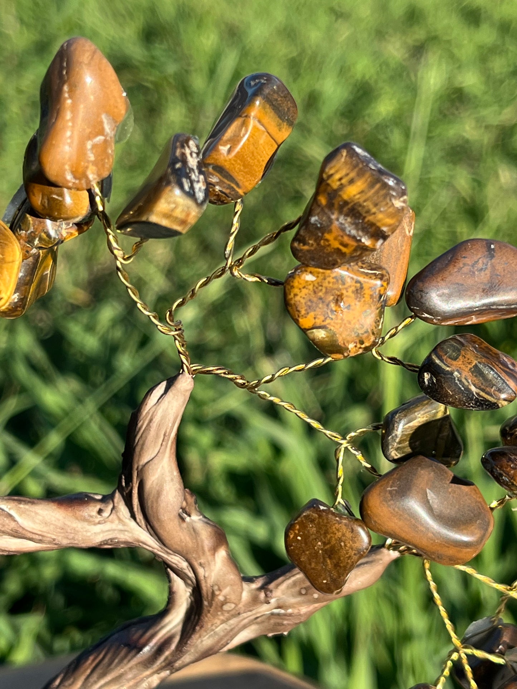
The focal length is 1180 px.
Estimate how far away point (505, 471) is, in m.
0.151
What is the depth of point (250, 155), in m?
0.141
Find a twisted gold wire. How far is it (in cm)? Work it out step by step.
Pixel: (132, 289)
Opposite edges: (92, 187), (190, 373)
Size in the image = √((190 − 92)² + (373 − 187)²) = 210 px
True size ≈ 2.6 cm
Depth = focal length × true size ÷ size in the image = 1180 × 2.6 ÷ 210 = 14.6 cm
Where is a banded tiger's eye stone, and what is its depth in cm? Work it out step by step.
Pixel: (79, 116)
Opposite edges: (74, 188), (84, 38)
Size in the image = √((84 − 74)² + (188 − 38)²) = 150 px
True size ≈ 1.7 cm
Depth = focal length × true size ÷ size in the image = 1180 × 1.7 ÷ 150 = 13.4 cm
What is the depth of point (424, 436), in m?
0.158
